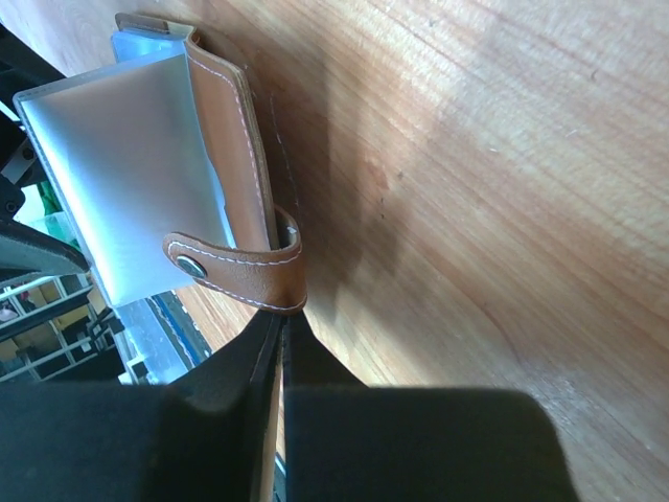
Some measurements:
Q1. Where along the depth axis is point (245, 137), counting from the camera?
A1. Approx. 0.121 m.

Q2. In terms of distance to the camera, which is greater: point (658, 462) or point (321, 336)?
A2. Point (321, 336).

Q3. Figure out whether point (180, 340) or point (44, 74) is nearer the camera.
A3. Point (44, 74).

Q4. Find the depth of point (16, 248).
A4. Approx. 0.160 m.

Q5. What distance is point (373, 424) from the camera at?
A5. Approx. 0.032 m.

